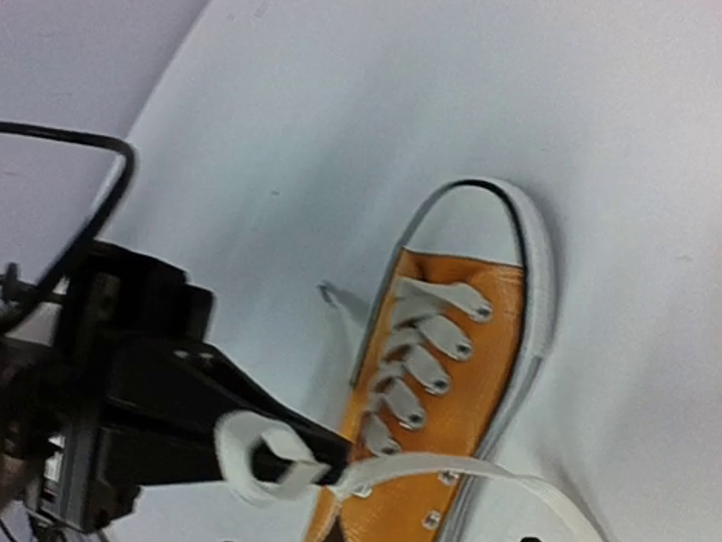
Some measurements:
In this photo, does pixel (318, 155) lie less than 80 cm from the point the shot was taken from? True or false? True.
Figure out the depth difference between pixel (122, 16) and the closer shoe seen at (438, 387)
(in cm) 36.8
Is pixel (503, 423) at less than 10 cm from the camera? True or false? False.
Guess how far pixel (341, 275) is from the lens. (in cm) 32.1
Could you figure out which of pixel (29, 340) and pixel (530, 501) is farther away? pixel (530, 501)
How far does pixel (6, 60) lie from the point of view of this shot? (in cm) 48.9
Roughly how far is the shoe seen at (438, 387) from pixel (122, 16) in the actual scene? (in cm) 61.6
